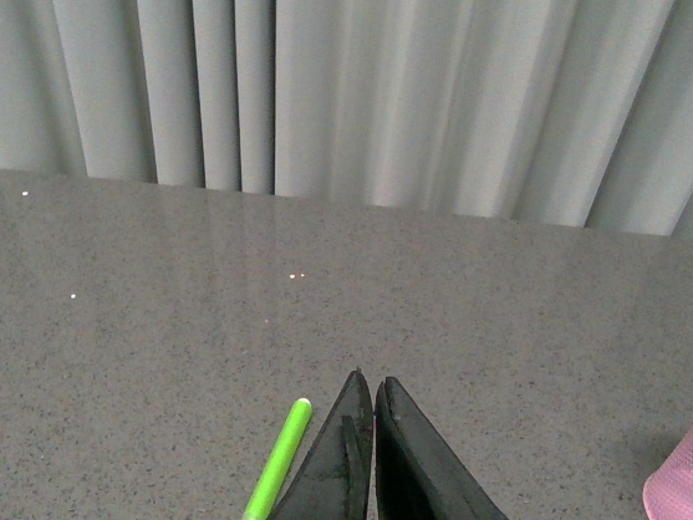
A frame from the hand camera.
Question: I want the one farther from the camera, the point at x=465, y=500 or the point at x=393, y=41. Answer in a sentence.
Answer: The point at x=393, y=41 sits farther back.

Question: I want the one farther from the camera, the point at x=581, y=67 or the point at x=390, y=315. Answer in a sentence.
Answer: The point at x=581, y=67 sits farther back.

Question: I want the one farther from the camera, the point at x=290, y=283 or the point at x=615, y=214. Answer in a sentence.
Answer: The point at x=615, y=214 sits farther back.

